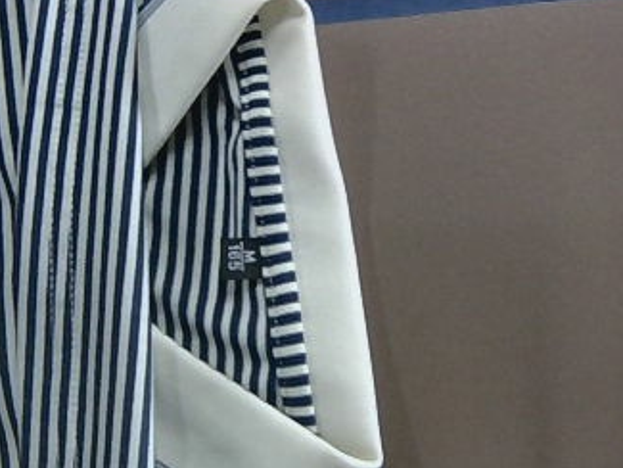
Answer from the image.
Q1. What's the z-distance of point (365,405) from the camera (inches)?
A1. 11.2 inches

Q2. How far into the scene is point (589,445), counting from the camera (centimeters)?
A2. 28.5 centimeters

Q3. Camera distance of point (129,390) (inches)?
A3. 11.3 inches

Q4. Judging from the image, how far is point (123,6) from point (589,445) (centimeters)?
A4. 21.3 centimeters

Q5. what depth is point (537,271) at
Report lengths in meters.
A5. 0.294 meters

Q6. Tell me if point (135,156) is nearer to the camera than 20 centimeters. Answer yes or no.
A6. no

